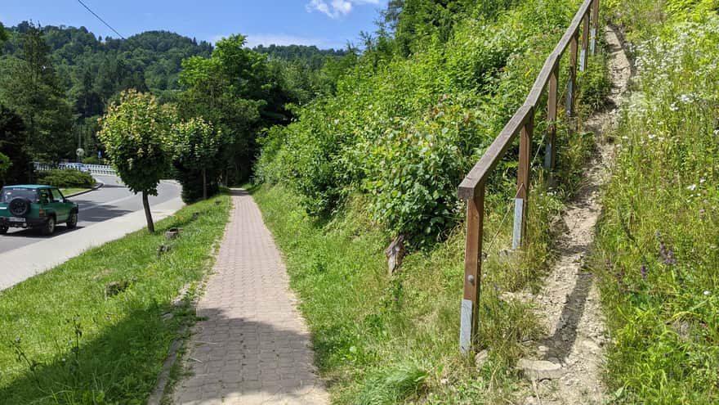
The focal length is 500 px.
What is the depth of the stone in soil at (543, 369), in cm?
309.8
